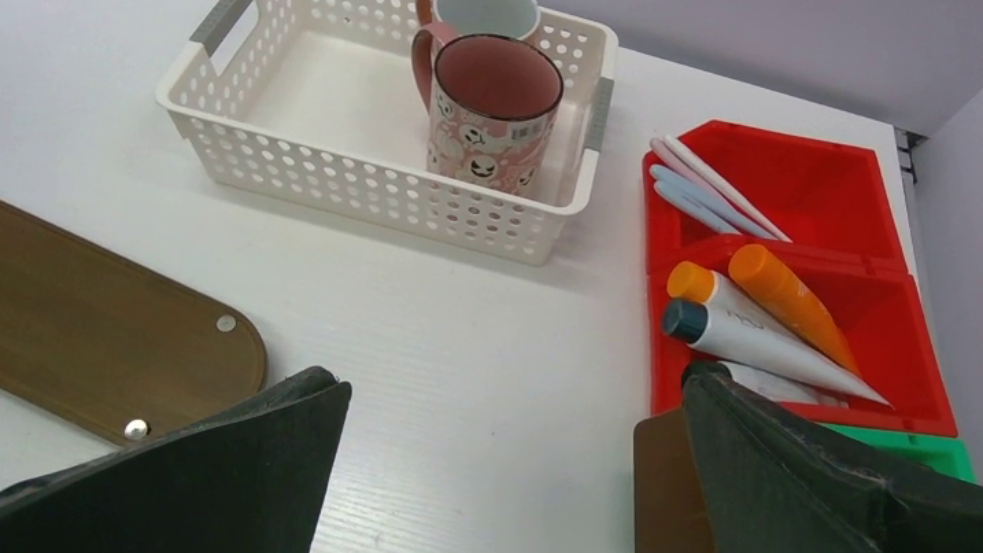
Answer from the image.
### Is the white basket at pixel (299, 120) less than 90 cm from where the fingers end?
yes

